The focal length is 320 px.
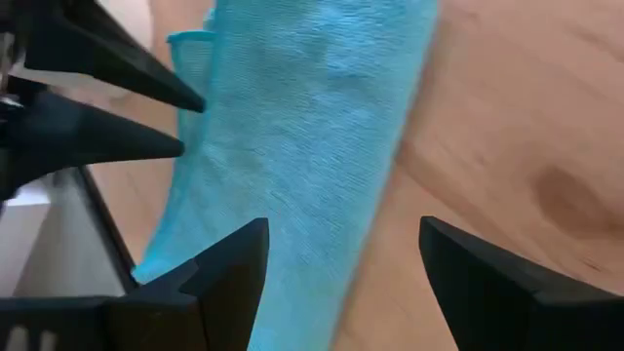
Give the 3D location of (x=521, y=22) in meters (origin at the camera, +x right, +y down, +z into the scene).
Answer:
(0.082, -0.061, 0.125)

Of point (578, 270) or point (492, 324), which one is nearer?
point (492, 324)

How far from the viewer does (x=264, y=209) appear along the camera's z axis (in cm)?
18.4

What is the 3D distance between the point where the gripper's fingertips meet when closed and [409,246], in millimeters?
50

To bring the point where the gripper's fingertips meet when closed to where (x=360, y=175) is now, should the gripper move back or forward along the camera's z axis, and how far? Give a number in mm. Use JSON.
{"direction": "forward", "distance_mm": 46}

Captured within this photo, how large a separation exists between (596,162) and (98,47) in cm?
20.5

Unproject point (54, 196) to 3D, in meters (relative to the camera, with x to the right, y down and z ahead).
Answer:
(-2.044, 0.156, 2.433)

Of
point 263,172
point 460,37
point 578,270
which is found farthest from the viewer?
point 263,172

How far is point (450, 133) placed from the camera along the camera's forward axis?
13.7 cm

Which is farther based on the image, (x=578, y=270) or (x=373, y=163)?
(x=373, y=163)

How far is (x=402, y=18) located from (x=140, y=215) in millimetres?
244

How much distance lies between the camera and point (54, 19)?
0.423ft

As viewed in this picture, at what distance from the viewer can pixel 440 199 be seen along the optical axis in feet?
0.455

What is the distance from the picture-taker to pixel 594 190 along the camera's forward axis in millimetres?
112

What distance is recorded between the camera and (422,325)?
0.141 meters

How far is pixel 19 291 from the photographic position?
2.782 meters

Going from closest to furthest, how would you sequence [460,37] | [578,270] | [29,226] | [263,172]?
1. [578,270]
2. [460,37]
3. [263,172]
4. [29,226]

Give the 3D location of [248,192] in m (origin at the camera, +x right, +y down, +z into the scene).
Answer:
(-0.041, 0.010, 0.191)

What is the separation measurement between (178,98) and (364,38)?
9.3 centimetres

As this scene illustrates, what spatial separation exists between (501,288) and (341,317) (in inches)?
4.39

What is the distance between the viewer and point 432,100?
0.142m

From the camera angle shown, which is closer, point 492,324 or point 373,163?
point 492,324

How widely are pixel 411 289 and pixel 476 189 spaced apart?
2.09 inches

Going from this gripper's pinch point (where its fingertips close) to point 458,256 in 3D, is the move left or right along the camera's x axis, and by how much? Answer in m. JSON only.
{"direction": "right", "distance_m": 0.026}

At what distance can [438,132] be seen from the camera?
140 millimetres

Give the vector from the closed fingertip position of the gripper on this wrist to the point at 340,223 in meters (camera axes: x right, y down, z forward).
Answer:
(0.002, 0.005, 0.051)

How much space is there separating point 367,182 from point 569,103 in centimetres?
8.5
